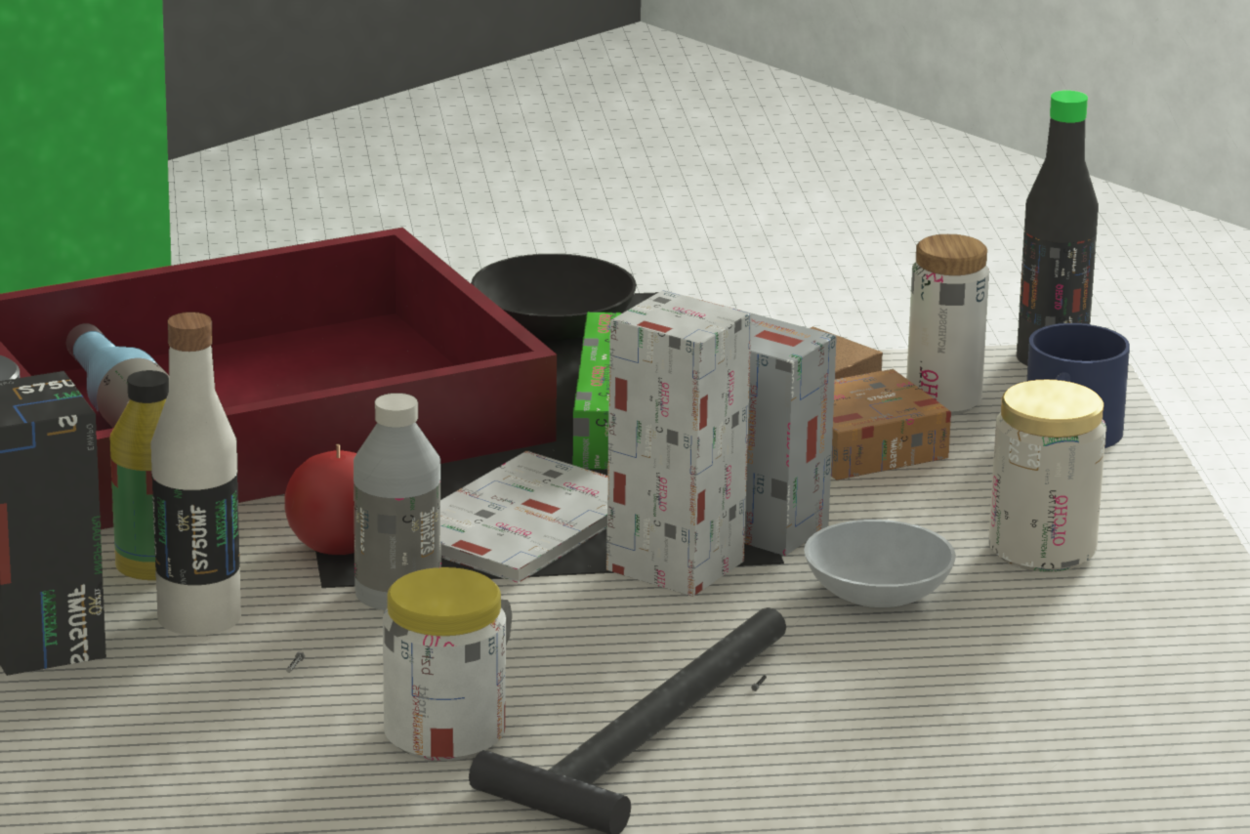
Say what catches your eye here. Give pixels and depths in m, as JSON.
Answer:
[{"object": "box", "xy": [885, 425], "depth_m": 3.019}, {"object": "book", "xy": [522, 516], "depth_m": 2.923}]

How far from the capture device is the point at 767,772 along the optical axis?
2.598 metres

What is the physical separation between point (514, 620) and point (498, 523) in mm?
134

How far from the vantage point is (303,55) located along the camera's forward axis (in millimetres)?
6188

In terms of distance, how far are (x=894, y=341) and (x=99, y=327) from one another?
2.411m

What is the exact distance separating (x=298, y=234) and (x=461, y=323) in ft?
8.658

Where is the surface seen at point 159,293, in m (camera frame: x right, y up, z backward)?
(-0.383, 0.102, -3.190)

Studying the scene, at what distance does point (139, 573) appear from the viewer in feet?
9.328

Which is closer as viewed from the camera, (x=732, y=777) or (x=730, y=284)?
(x=732, y=777)

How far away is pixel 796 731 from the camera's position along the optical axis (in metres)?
2.650

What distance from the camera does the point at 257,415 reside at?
9.648 feet

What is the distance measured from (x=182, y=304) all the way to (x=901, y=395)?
0.605 meters

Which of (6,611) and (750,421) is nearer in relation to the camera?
(6,611)

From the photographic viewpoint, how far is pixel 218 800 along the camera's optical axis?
8.378 feet

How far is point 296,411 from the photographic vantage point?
9.696 ft

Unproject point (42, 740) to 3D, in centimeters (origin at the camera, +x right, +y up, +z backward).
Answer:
(-39.4, -21.9, -262.3)

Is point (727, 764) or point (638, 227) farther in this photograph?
point (638, 227)

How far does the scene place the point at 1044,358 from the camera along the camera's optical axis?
305.8 cm
